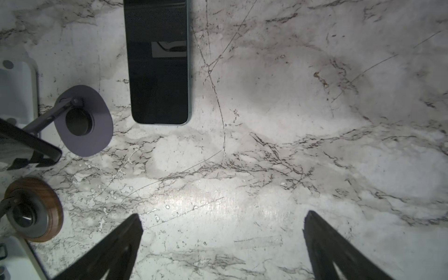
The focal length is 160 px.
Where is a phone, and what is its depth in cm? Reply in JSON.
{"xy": [156, 19], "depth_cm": 16.4}
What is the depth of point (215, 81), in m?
0.172
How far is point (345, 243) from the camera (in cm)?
6.8
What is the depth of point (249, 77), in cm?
16.7
